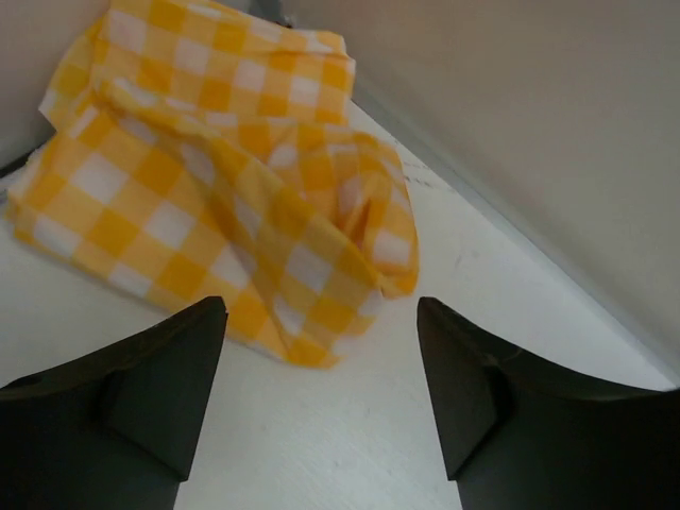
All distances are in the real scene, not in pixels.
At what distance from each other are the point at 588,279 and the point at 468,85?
9.21 inches

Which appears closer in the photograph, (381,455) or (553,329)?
(381,455)

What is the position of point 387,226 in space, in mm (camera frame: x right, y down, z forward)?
(29, -22, 275)

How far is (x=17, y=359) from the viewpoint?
27.0 centimetres

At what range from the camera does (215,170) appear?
253 millimetres

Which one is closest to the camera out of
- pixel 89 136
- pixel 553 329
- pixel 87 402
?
pixel 87 402

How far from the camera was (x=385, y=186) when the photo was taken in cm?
29.5

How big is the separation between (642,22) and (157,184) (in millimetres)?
328

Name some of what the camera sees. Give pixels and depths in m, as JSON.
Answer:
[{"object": "cloth", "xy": [213, 170], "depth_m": 0.254}]

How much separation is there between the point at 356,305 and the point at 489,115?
0.239 metres

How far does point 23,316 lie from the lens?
279 mm

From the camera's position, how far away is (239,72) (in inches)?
14.18

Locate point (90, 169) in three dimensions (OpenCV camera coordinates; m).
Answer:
(-0.162, -0.059, 0.265)

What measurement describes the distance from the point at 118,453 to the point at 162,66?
350 mm

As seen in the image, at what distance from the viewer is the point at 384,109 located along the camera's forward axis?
0.440 m

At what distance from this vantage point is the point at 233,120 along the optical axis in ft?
1.119

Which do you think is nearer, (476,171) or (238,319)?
(238,319)

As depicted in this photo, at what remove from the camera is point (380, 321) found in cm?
35.2
